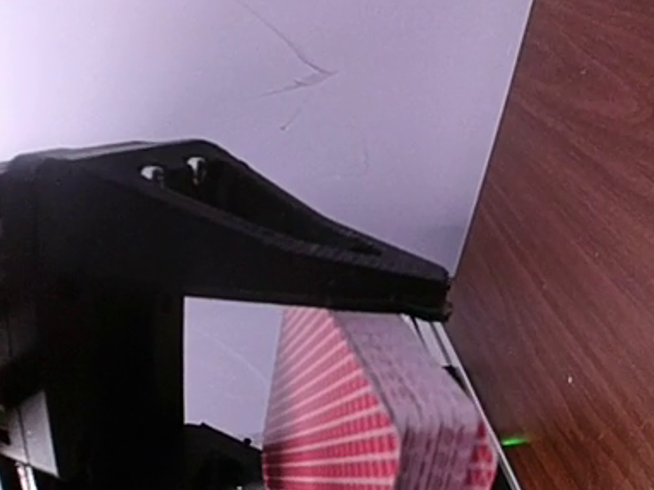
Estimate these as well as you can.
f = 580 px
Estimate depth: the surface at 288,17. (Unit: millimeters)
About 464 mm from the camera.

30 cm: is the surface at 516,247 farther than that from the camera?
yes

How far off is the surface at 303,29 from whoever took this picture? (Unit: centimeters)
47.0 cm or so.

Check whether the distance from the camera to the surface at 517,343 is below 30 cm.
no

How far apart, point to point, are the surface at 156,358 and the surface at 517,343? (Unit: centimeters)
About 32.3 cm apart.

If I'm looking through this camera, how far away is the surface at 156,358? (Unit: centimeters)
The surface at 156,358 sits about 15.4 cm away.

